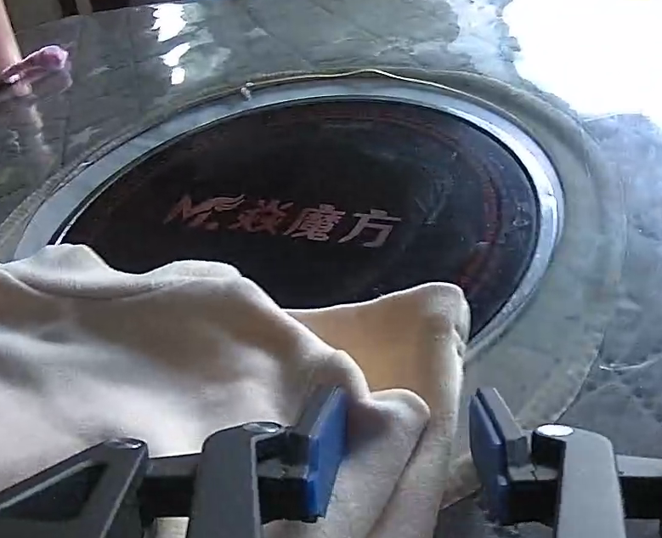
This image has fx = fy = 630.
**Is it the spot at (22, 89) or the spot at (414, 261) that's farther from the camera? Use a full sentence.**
Of the two, the spot at (22, 89) and the spot at (414, 261), the farther is the spot at (22, 89).

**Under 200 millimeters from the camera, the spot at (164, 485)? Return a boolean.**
true

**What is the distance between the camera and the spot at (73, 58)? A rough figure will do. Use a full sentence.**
In this image, the depth of the spot at (73, 58) is roughly 551 millimeters.

